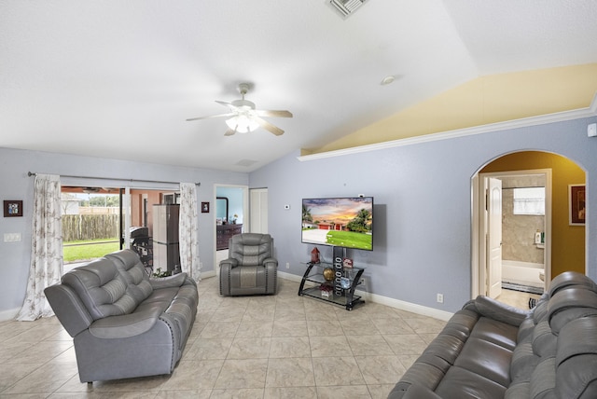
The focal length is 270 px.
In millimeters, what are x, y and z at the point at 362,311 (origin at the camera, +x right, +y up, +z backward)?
(921, -1620, -3910)

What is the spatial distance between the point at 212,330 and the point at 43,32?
3208 mm

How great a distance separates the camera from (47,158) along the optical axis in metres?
3.91

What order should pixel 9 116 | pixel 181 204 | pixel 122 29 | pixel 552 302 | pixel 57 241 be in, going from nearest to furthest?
1. pixel 552 302
2. pixel 122 29
3. pixel 9 116
4. pixel 57 241
5. pixel 181 204

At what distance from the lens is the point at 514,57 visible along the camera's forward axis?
295 centimetres

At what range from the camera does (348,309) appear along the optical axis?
3945mm

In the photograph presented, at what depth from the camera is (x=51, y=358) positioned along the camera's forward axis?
2.74 m

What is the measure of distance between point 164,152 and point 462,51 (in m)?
4.36

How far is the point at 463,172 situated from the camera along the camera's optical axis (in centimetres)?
349

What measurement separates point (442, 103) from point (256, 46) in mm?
2966

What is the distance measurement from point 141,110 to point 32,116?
3.56ft

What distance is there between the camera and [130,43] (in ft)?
6.88

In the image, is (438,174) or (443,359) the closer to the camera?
(443,359)

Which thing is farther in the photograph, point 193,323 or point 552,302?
point 193,323

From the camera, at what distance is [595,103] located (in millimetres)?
2518

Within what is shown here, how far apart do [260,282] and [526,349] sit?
350cm

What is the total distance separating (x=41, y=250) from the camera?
379 centimetres

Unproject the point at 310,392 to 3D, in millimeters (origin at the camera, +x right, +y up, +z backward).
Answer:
(96, -1588, -2227)

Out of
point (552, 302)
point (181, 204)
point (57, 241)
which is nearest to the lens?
point (552, 302)

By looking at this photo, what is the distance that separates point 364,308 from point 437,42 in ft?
11.4

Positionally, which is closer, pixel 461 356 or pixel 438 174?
pixel 461 356

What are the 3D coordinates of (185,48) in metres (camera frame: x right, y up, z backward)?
(-0.94, 1.26, -2.25)

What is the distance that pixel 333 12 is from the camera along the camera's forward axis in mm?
2121
